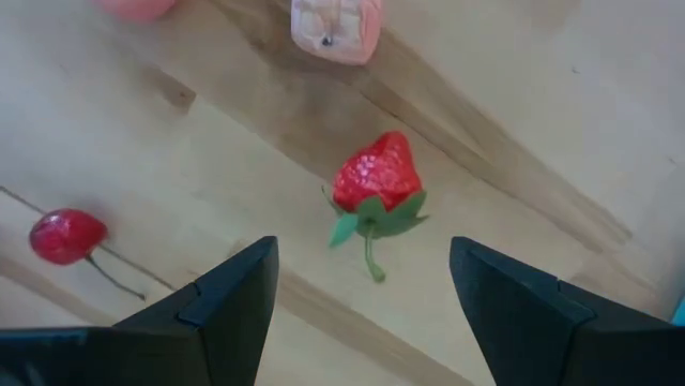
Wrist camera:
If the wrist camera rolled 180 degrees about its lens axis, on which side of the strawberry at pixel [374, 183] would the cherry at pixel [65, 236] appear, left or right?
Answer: right
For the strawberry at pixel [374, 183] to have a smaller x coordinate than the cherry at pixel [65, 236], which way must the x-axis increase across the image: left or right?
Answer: left
